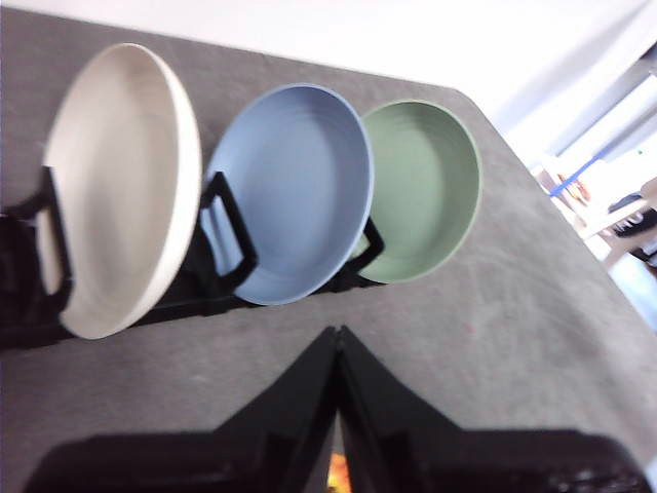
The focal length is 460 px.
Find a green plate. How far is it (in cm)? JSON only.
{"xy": [427, 180], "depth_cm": 50.9}
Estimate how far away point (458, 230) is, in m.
0.460
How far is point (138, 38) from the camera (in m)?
0.619
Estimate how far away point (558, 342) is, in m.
0.671
